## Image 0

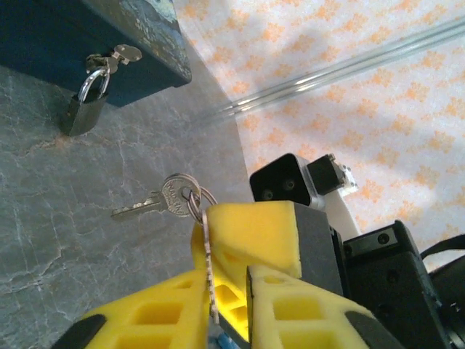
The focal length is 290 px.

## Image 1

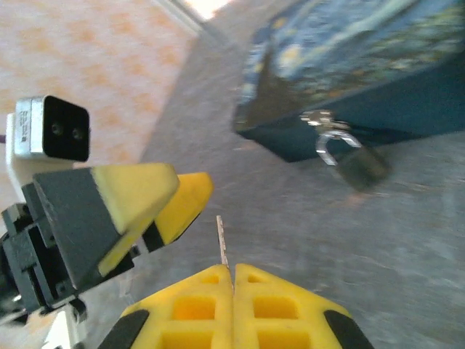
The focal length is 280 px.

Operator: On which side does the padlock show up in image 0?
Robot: Left
